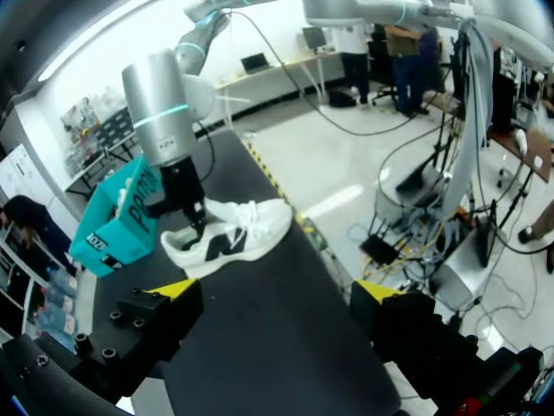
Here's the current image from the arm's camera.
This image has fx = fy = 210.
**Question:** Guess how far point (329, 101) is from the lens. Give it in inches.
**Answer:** 112.3 inches

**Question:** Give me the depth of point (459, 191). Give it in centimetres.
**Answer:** 65.4 centimetres

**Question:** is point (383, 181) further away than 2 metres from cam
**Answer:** no

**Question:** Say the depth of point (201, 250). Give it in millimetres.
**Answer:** 397 millimetres

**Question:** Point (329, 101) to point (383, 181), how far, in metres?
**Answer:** 1.897 metres

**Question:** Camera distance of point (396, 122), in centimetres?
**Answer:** 216.0 centimetres

